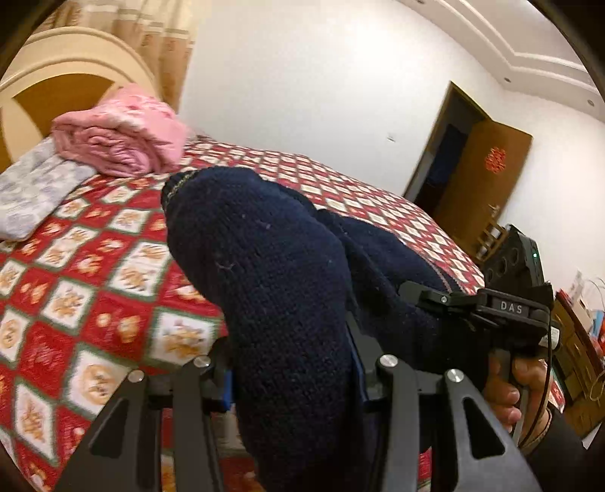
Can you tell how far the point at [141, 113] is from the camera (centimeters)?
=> Around 50.4 cm.
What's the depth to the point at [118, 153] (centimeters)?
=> The camera is 48.5 cm from the point at [118, 153].
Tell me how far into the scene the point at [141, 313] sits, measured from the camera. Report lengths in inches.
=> Roughly 10.0 in.
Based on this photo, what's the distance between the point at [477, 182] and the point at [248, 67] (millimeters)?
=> Best guess: 2812 mm.
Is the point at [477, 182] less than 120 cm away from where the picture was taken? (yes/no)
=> no
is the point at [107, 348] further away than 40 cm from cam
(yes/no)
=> no
